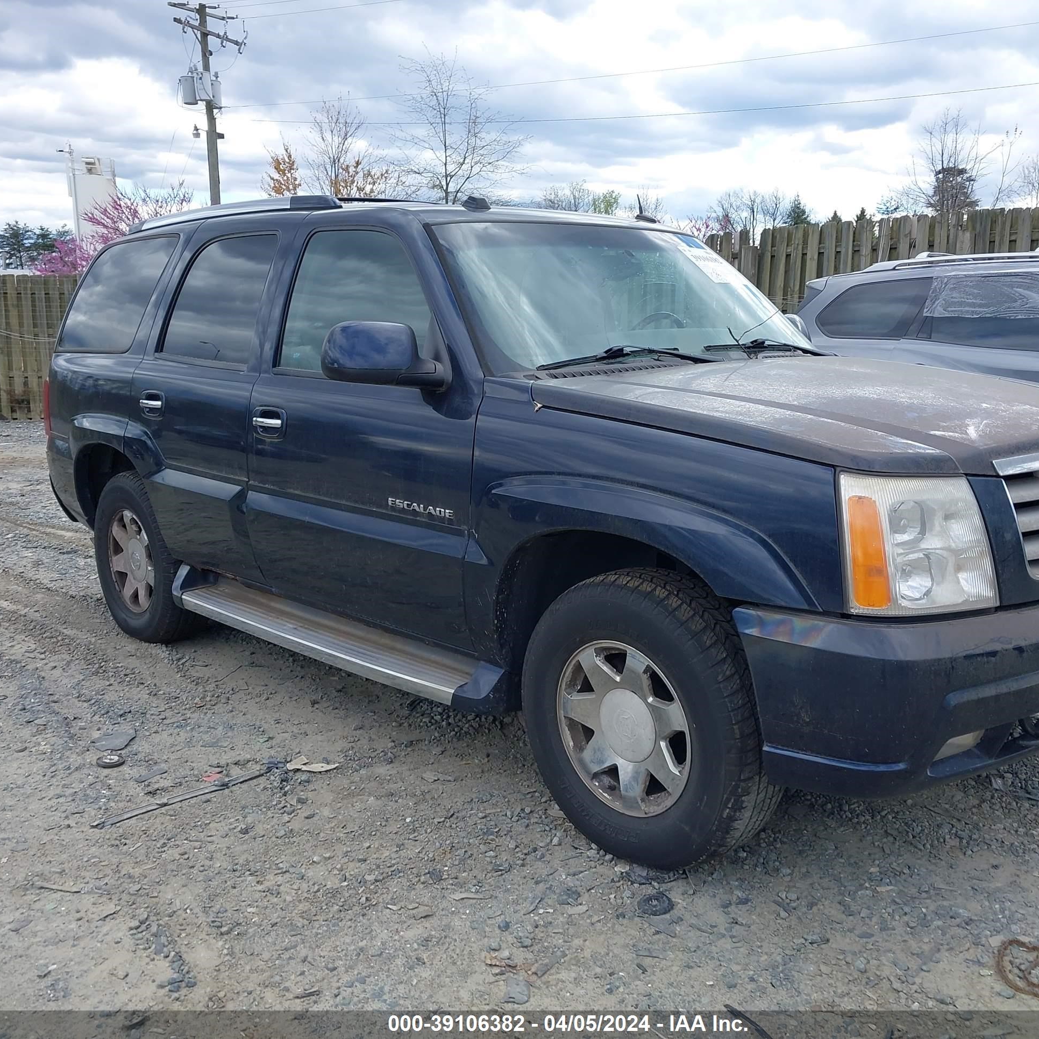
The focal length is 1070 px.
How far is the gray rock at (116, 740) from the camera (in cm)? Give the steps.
Edge pixels: (92, 741), (134, 739)
Real size ≈ 16.1 cm
Apparent size = sqrt((134 - 92)^2 + (741 - 739)^2) = 42 px
Depth = focal length * real size / apparent size = 1070 * 16.1 / 42 = 410.2 cm
